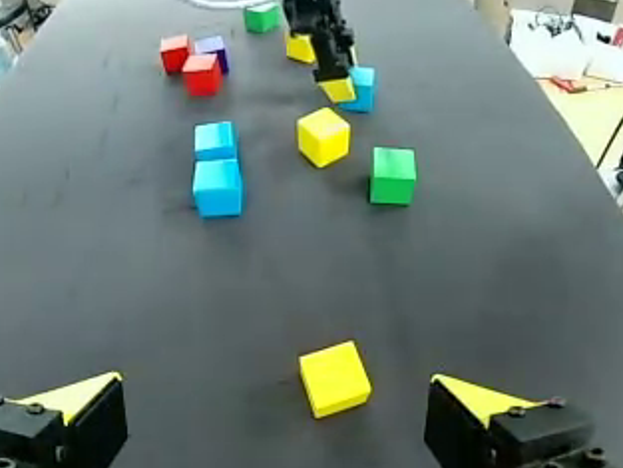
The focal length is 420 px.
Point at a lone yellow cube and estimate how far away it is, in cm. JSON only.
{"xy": [335, 377], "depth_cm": 20.5}
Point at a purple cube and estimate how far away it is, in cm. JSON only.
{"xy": [209, 48], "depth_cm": 40.2}
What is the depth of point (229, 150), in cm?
31.3
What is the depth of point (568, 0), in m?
1.499
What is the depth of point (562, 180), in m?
0.305
